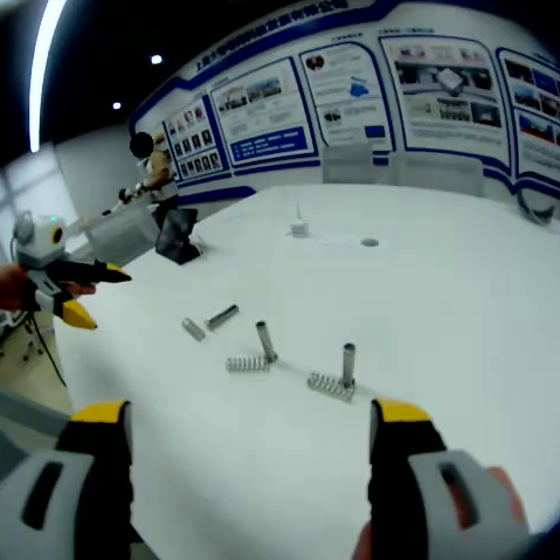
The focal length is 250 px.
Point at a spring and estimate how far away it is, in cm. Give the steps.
Position in the image: (243, 361)
Edge pixels: (226, 363), (269, 363)
Apparent size = 269 − 226 = 43 px
Physical size ≈ 5.2 cm
Depth = focal length × physical size / apparent size = 250 × 5.2 / 43 = 30.2 cm
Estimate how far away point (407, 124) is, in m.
1.32
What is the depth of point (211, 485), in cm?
17.0
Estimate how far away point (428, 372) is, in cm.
20.4
